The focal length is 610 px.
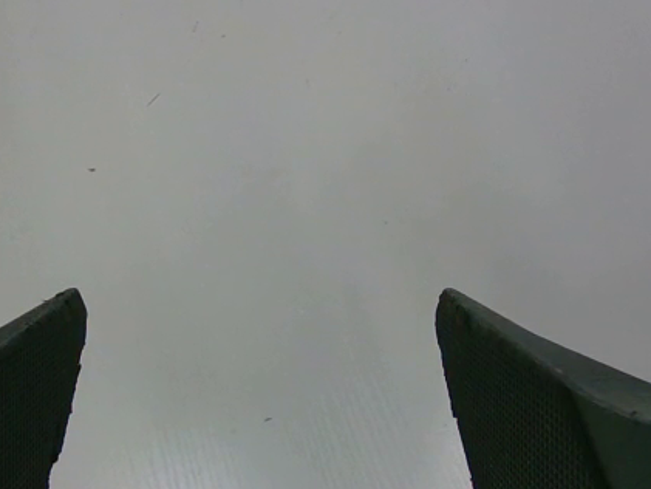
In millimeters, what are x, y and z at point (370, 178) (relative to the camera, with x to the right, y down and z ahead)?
(27, -42, 384)

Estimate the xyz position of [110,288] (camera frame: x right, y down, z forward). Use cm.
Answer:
(-14.0, 2.9, 38.3)

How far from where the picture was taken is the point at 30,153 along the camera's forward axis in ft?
1.368

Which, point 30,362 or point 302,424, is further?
point 302,424

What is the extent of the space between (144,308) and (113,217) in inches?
2.68

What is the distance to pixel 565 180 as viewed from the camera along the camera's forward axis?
14.60 inches

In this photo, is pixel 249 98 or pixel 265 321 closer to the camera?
pixel 265 321

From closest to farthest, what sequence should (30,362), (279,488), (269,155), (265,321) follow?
(30,362), (279,488), (265,321), (269,155)

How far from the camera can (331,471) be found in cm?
34.2

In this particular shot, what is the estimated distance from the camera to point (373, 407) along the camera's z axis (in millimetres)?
348

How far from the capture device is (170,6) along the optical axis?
43.6 centimetres

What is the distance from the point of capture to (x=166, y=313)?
0.375 meters

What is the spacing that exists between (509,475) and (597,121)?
0.320 meters

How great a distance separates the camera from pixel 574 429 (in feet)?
0.286

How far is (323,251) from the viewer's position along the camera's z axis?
375 mm

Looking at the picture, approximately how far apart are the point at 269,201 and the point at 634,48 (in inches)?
9.68

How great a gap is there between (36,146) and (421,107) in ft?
0.895

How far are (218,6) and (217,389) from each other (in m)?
0.270

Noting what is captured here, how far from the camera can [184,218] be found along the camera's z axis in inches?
15.36

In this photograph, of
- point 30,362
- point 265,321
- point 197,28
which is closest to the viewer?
point 30,362

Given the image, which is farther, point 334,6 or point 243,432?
point 334,6

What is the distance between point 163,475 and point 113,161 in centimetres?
20.8

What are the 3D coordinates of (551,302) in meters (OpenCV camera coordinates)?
(0.125, 0.032, 0.353)
